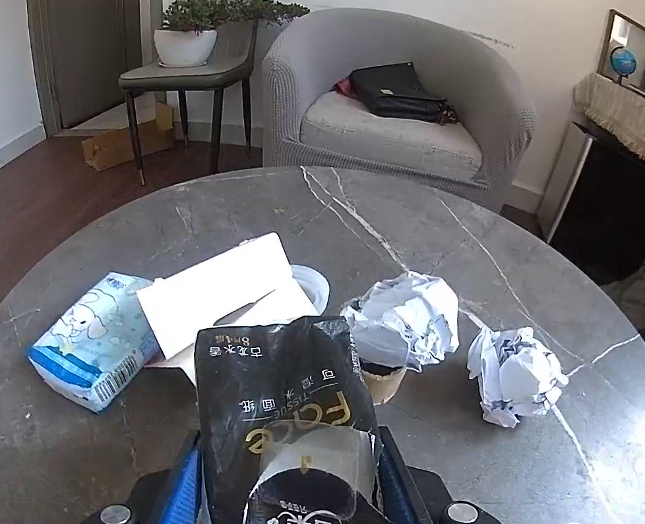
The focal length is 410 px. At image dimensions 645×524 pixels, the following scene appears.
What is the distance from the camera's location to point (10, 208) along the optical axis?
50.26 inches

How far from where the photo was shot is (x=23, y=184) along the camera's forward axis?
1438 mm

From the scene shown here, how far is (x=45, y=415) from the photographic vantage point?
15.3cm

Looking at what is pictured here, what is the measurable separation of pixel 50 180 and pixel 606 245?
7.562ft

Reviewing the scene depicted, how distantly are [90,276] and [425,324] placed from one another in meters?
0.21

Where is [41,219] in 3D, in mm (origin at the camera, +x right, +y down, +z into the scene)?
(-1010, -200, 1216)

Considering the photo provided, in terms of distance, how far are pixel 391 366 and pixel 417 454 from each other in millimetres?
43

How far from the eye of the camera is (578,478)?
159 millimetres

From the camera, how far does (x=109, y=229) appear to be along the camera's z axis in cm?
28.0

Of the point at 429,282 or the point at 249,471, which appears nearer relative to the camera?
the point at 249,471

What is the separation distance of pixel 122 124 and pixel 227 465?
2370 millimetres

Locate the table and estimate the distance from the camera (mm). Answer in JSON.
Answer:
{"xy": [90, 447], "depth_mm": 146}

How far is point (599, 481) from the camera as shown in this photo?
157 millimetres

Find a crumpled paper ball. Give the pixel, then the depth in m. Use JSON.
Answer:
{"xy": [514, 374], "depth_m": 0.172}

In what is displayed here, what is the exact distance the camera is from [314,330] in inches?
4.81

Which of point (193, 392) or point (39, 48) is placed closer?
point (193, 392)

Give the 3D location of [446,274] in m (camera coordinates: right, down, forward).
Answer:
(0.088, 0.007, 0.279)

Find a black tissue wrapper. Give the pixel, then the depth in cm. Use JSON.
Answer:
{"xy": [281, 414], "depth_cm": 10.3}

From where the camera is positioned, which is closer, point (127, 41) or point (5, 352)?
point (5, 352)

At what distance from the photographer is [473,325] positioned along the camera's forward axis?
0.790 ft

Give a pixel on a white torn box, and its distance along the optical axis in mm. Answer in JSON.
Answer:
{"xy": [222, 296], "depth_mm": 170}

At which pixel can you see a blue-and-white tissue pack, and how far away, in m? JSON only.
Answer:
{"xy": [93, 348], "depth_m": 0.167}
